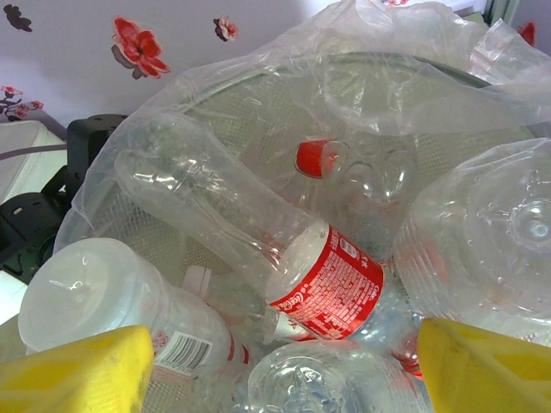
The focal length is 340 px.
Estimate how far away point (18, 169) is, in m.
0.55
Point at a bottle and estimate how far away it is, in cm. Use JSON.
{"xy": [96, 287], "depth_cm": 13.8}
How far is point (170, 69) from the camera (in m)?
0.61
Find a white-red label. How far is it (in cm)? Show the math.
Location: (333, 300)
Edges: (306, 327), (363, 253)
Size in pixels = √((363 - 306)² + (327 - 253)²) = 93 px
Actual size ≈ 5.4 cm
Distance from the camera = focal length × actual size / size in pixels = 340 × 5.4 / 93 = 19.7 cm
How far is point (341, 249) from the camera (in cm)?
19.1
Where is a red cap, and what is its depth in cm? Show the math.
Location: (308, 154)
Edges: (307, 175), (313, 140)
Size in pixels = √((313 - 307)² + (175 - 140)²) = 36 px
Actual size ≈ 2.7 cm
Distance from the camera = focal length × actual size / size in pixels = 340 × 2.7 / 36 = 25.5 cm
